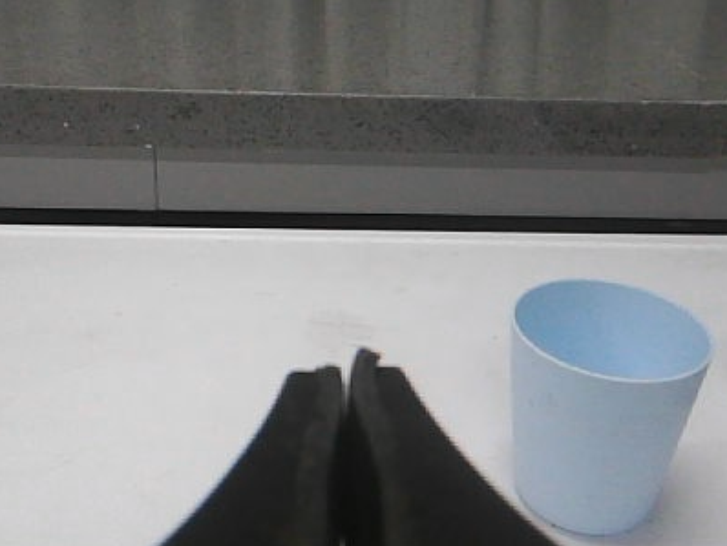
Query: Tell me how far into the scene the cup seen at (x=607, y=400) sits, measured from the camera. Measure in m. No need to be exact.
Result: It's roughly 0.33 meters from the lens.
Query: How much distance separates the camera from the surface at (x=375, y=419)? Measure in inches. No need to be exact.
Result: Around 4 inches.
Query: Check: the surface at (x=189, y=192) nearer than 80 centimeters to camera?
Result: yes
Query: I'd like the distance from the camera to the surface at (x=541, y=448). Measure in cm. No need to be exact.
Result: It's 36 centimeters away.
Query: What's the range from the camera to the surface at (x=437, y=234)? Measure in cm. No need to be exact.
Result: I'd estimate 61 centimeters.
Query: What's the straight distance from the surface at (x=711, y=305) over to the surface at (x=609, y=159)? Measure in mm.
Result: Best guess: 120 millimeters.
